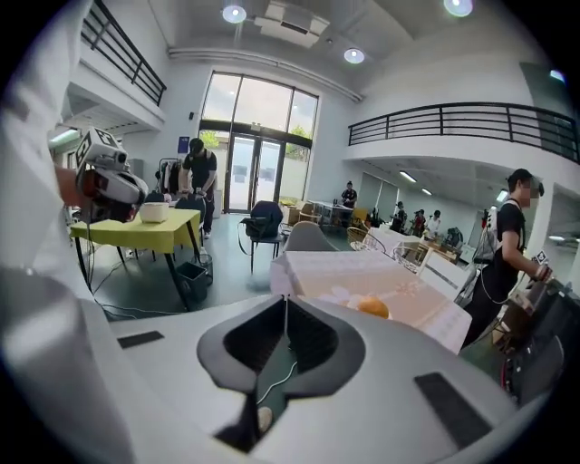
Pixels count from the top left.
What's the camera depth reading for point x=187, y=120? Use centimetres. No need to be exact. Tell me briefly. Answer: Roughly 255 cm.
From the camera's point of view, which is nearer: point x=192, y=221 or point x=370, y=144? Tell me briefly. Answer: Point x=192, y=221 is nearer.
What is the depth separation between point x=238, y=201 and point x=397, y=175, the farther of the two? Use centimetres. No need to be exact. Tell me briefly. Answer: 84 cm.
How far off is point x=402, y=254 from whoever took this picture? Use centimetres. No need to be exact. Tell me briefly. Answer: Its depth is about 156 cm.
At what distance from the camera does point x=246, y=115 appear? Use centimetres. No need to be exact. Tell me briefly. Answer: It's about 325 cm away.
